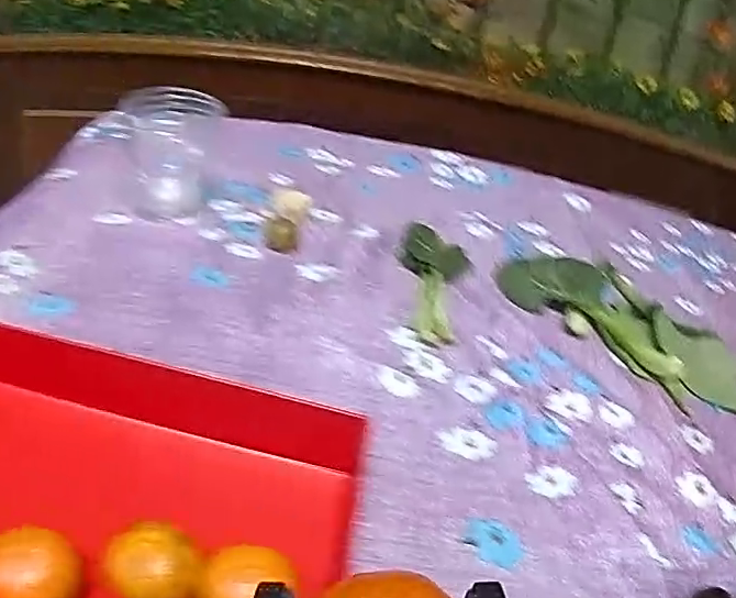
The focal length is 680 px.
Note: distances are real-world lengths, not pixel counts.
Query: How much distance lies between pixel (591, 152) and pixel (64, 525), point to point?
Result: 1369 millimeters
Query: Find the depth of pixel (310, 410).
Result: 279 millimeters
Query: Which is the far one, pixel (472, 336) or pixel (300, 130)?
Result: pixel (300, 130)
Query: Camera distance of pixel (371, 340)?
Result: 395 millimeters
Query: Measure pixel (300, 130) to pixel (699, 420), straight line.
Result: 505 millimeters
Query: how much further back is pixel (591, 152) compared to pixel (64, 525)
Result: 1161 millimeters
Query: 170 millimeters — is pixel (699, 420) closer than that to the camera? Yes or no?
Result: no
